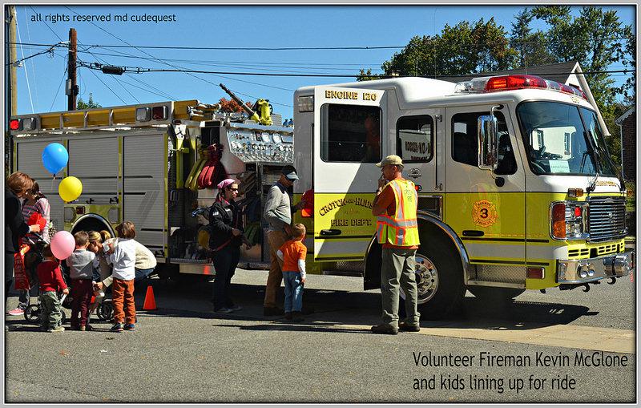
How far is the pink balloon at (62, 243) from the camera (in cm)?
846.1
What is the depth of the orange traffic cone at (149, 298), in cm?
1045.3
